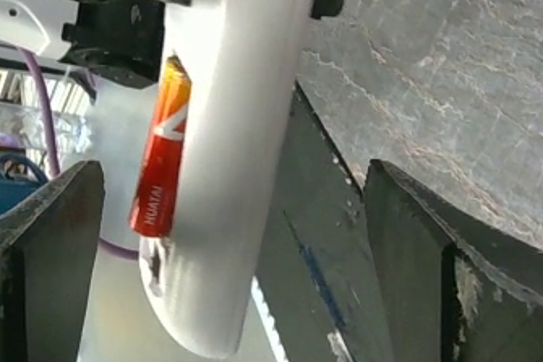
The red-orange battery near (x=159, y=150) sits 0.7 inches from the gripper's fingertips.
